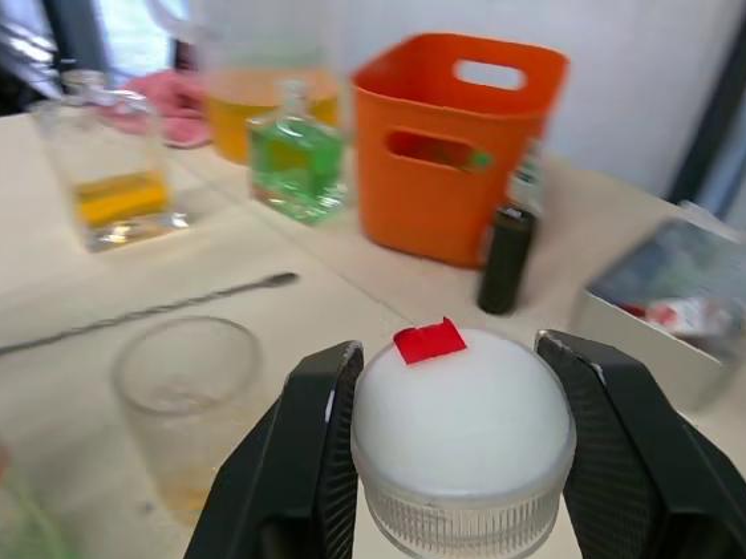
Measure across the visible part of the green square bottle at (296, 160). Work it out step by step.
Actual span ≈ 12.9 cm
Endpoints: (296, 80), (296, 218)
Apparent span = 218 - 80 = 138 px
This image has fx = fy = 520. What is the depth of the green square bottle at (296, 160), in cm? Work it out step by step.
Depth = focal length * actual span / apparent span = 520 * 12.9 / 138 = 48.6 cm
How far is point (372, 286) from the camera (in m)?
0.456
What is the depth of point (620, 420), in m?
0.069
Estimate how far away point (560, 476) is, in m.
0.075
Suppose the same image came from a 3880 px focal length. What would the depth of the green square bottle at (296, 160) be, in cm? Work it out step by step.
Depth = focal length * actual span / apparent span = 3880 * 12.9 / 138 = 362.7 cm
